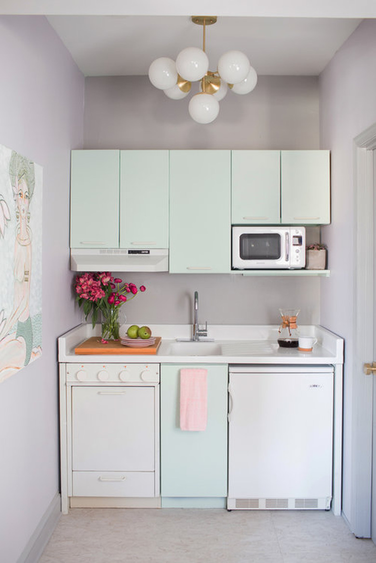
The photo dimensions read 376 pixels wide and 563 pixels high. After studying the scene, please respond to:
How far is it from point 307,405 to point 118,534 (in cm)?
128

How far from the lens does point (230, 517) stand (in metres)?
2.77

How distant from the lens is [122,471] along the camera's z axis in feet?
9.24

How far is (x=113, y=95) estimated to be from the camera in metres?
3.37

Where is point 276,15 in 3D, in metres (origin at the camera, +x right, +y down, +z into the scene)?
(0.33, -1.00, 1.77)

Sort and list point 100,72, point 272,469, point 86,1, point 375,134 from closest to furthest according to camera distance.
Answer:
1. point 86,1
2. point 375,134
3. point 272,469
4. point 100,72

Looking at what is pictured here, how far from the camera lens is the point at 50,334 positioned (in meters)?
2.66

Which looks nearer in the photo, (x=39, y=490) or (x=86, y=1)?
(x=86, y=1)

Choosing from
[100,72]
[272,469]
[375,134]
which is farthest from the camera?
[100,72]

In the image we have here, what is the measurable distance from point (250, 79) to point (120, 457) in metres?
2.32

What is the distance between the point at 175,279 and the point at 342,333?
47.4 inches

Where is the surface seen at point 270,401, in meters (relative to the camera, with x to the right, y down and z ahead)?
(0.49, 0.71, 2.79)

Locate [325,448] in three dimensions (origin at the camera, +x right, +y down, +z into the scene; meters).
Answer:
(0.81, 0.99, 2.80)

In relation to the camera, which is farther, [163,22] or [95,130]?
[95,130]

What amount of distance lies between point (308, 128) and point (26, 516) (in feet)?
9.66

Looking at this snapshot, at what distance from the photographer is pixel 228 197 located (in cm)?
302

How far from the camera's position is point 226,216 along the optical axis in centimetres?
302

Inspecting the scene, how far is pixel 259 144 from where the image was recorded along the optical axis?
3352 millimetres

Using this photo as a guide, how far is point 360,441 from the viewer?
2.55 m

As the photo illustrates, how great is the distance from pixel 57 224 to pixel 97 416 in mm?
1156

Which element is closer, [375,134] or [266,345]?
[375,134]

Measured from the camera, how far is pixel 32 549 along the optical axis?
7.53ft

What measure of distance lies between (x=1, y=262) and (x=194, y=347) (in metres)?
1.69
